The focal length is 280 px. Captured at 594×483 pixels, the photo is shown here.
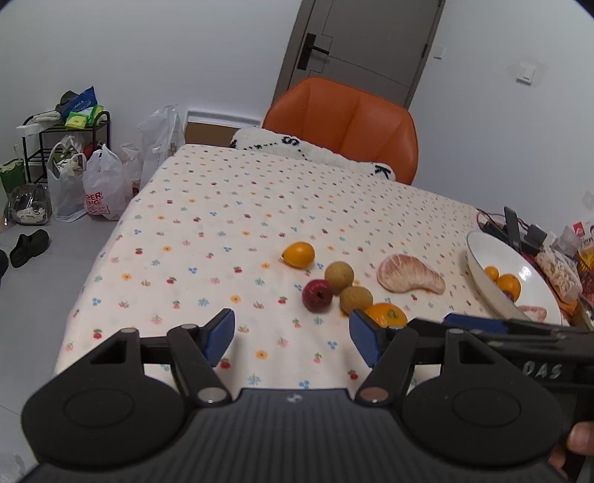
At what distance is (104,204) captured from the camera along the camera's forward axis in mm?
1124

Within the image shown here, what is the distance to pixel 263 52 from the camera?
126.9 cm

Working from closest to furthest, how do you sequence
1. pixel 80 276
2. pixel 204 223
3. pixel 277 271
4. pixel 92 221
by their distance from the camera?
1. pixel 277 271
2. pixel 204 223
3. pixel 80 276
4. pixel 92 221

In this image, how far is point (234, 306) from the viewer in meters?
0.197

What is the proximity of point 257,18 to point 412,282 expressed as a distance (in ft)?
5.226

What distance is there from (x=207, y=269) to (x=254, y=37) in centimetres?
154.7

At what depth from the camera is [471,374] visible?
5.9 cm

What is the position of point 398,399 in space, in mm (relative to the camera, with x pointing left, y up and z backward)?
(-26, -38, -58)

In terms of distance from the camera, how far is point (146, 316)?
0.543ft

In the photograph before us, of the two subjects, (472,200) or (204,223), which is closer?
(204,223)

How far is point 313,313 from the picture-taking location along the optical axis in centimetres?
21.3

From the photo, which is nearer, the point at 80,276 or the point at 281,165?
the point at 281,165

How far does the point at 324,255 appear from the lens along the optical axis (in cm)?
27.6

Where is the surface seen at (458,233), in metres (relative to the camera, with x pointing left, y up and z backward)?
(-0.296, 0.027, -0.432)

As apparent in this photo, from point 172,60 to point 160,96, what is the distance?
0.233m

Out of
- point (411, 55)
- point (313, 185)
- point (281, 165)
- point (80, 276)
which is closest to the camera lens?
point (313, 185)

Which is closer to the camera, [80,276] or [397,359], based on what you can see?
[397,359]

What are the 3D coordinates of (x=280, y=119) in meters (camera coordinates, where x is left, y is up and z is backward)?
(0.038, 0.376, -0.748)

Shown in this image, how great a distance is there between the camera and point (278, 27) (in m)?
1.178

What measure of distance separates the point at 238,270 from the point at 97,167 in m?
1.248

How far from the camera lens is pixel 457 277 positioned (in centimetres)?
31.4

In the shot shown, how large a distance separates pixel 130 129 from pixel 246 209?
62.76 inches

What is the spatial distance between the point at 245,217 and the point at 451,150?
1392 mm
